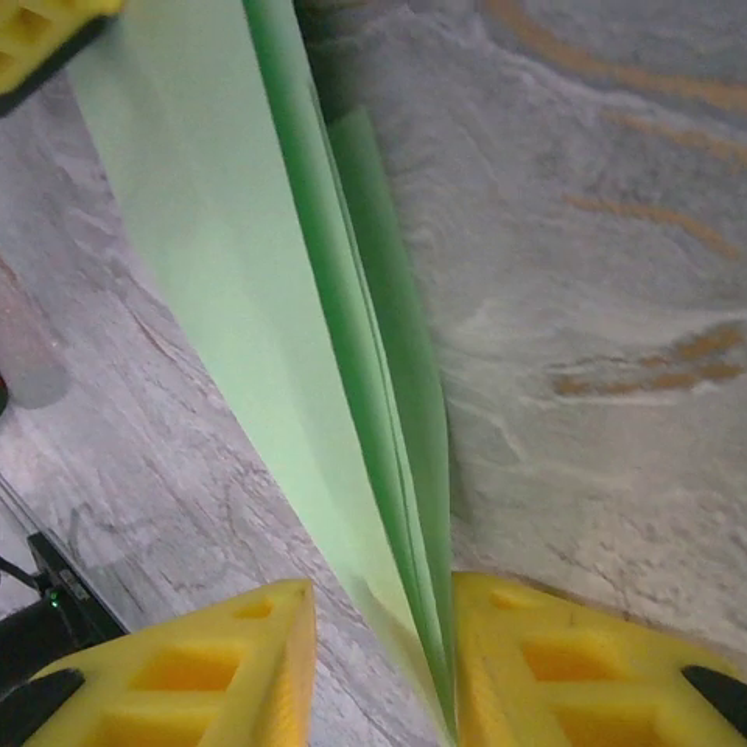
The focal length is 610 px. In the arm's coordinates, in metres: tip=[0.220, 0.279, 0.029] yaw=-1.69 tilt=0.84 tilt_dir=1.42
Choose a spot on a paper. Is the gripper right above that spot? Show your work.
Paper: pixel (237, 218)
Spot straight below the gripper: (387, 600)
Error right in the picture ≈ -0.044 m
Error up in the picture ≈ 0.053 m
Picture right, in the arm's axes = (cos(yaw), sin(yaw)) = (cos(-1.69), sin(-1.69)) = (-0.119, -0.993)
Picture up, in the arm's axes = (-sin(yaw), cos(yaw)) = (0.993, -0.119)
Move = error right × picture right + error up × picture up = -0.044 × (-0.119, -0.993) + 0.053 × (0.993, -0.119) = (0.058, 0.037) m
Target = tip + move = (0.220, 0.279) + (0.058, 0.037) = (0.278, 0.316) m
Length of the move = √(0.058² + 0.037²) = 0.069 m
Lined up (within 0.02 m)? 0.069 ≥ 0.02, so no
